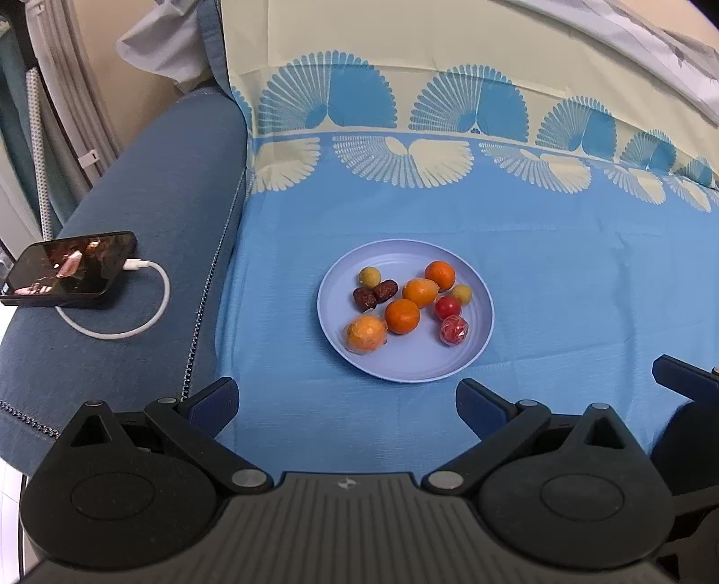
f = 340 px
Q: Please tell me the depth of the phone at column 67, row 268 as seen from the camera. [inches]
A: About 8.3in from the camera.
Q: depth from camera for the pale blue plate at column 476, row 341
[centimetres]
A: It's 34.5cm away.
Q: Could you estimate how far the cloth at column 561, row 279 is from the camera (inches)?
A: Its depth is about 15.9in.
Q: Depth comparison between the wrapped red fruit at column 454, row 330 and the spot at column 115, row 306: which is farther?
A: I'd go with the wrapped red fruit at column 454, row 330.
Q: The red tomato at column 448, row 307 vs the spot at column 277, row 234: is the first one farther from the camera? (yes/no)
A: no
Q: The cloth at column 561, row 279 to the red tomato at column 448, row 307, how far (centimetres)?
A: My estimate is 20.2cm.
